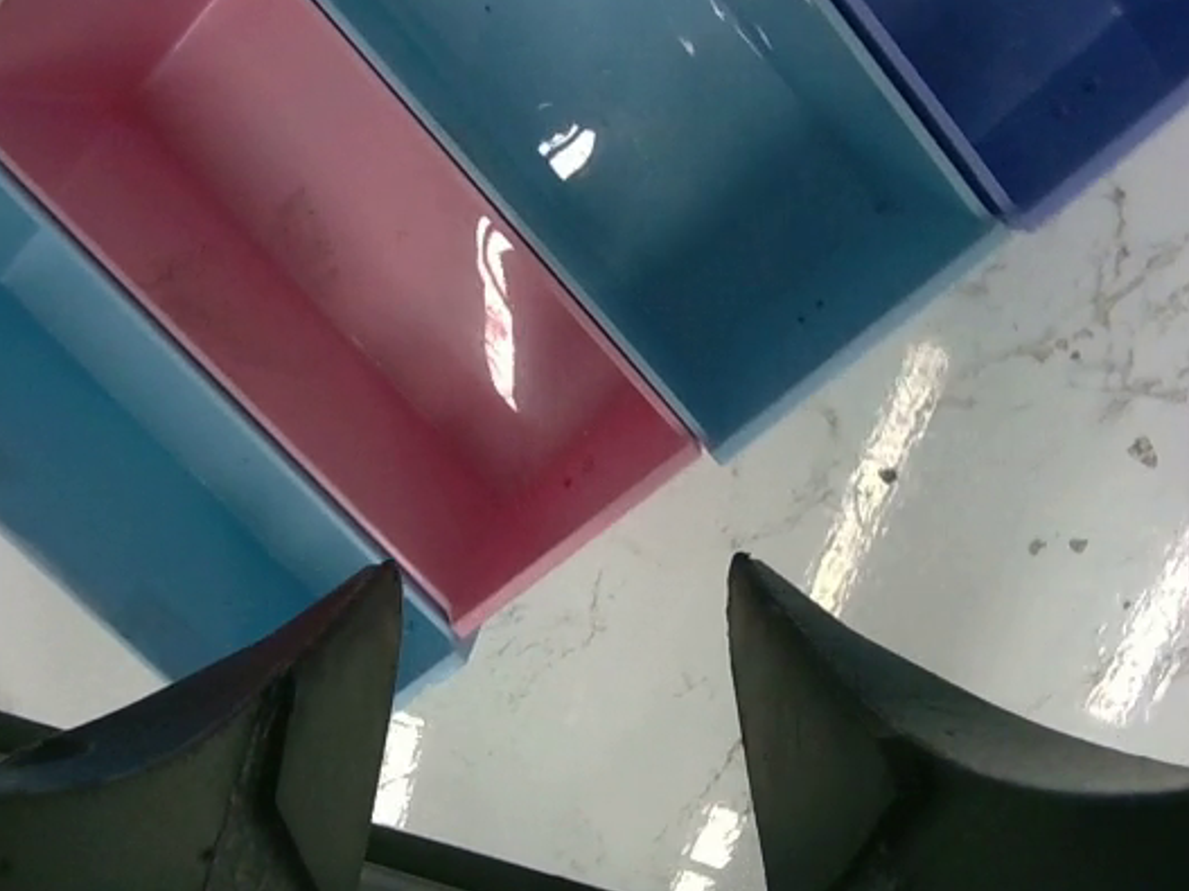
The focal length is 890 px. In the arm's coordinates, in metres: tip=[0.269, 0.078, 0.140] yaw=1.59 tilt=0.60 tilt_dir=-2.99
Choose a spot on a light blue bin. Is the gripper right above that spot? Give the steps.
Light blue bin: at (659, 95)
Spot straight below the gripper: (595, 448)
Error right in the image ≈ 0.016 m
Error up in the image ≈ 0.090 m
Image right, in the arm's axes = (cos(yaw), sin(yaw)) = (cos(1.59), sin(1.59)) = (-0.019, 1.000)
Image up, in the arm's axes = (-sin(yaw), cos(yaw)) = (-1.000, -0.019)
Move = error right × image right + error up × image up = 0.016 × (-0.019, 1.000) + 0.090 × (-1.000, -0.019) = (-0.090, 0.014) m
Target = tip + move = (0.269, 0.078) + (-0.090, 0.014) = (0.179, 0.092) m
Distance to move = √((-0.090)² + 0.014²) = 0.091 m
Lined up (within 0.02 m)? 0.091 ≥ 0.02, so no
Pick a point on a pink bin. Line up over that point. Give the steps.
Pink bin: at (159, 82)
Spot straight below the gripper: (595, 448)
Error right in the image ≈ -0.127 m
Error up in the image ≈ 0.096 m
Image right, in the arm's axes = (cos(yaw), sin(yaw)) = (cos(1.59), sin(1.59)) = (-0.019, 1.000)
Image up, in the arm's axes = (-sin(yaw), cos(yaw)) = (-1.000, -0.019)
Move = error right × image right + error up × image up = -0.127 × (-0.019, 1.000) + 0.096 × (-1.000, -0.019) = (-0.094, -0.129) m
Target = tip + move = (0.269, 0.078) + (-0.094, -0.129) = (0.175, -0.051) m
Distance to move = √((-0.094)² + (-0.129)²) = 0.160 m
Already lined up (within 0.02 m)? 0.160 ≥ 0.02, so no
